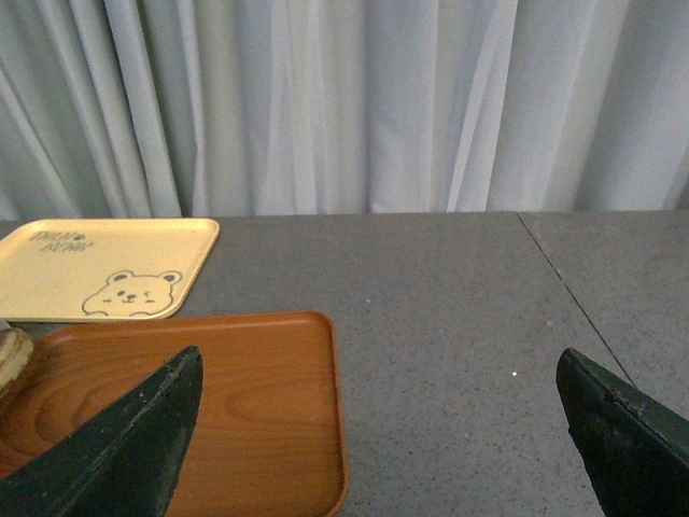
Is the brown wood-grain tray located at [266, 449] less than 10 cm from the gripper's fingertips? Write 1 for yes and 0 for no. 0
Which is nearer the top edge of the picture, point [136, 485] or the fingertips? the fingertips
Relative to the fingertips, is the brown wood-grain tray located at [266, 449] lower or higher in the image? lower
